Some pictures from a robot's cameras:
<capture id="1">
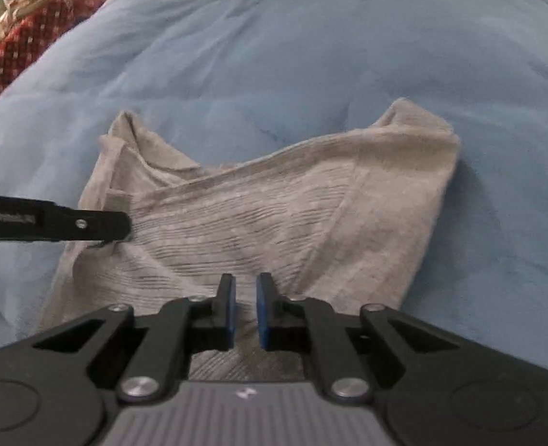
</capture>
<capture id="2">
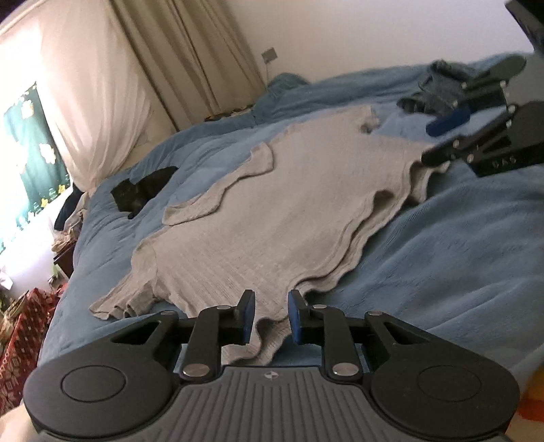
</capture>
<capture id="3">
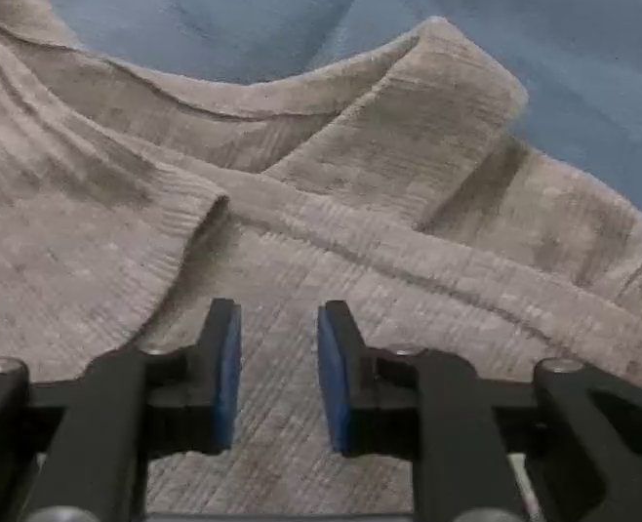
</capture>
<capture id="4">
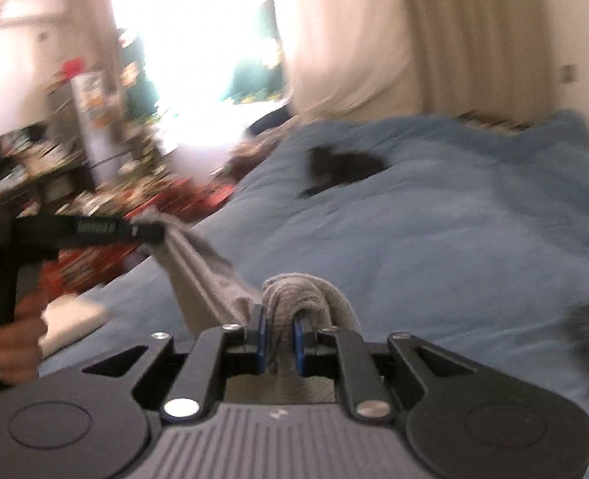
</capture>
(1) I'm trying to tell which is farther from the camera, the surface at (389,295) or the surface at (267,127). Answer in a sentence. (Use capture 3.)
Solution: The surface at (267,127) lies farther out.
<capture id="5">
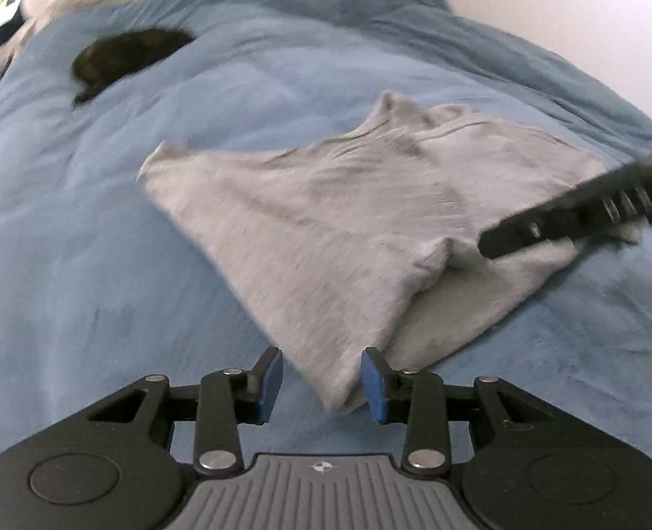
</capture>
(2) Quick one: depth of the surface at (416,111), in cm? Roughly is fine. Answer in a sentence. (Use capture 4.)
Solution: That's 164 cm.
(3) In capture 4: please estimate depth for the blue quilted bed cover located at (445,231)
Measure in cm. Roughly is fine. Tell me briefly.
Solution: Somewhere near 62 cm.
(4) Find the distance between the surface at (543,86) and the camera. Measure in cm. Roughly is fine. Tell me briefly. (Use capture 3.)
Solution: Maybe 22 cm.
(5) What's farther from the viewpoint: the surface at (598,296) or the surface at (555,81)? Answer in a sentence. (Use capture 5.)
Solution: The surface at (555,81) lies farther out.
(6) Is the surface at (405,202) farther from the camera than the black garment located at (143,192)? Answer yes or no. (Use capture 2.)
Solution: No
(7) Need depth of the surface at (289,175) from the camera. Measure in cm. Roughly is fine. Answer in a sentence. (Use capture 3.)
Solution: Its depth is about 21 cm.
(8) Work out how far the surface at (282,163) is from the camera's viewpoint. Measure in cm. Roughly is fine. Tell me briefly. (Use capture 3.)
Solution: Close to 21 cm.
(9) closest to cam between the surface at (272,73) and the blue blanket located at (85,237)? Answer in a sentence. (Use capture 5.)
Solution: The blue blanket located at (85,237) is the nearer one.
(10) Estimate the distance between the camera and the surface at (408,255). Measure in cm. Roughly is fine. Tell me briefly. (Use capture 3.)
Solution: Somewhere near 19 cm.
